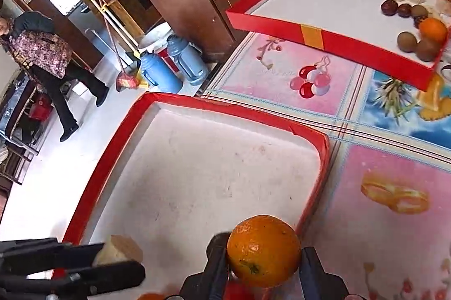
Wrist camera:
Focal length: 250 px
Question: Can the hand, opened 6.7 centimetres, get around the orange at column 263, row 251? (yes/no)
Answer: Yes.

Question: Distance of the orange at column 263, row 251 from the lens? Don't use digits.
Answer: Eleven centimetres.

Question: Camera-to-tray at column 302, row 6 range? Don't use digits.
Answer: Twenty-eight centimetres.

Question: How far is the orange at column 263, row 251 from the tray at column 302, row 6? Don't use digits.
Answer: Thirty-three centimetres.

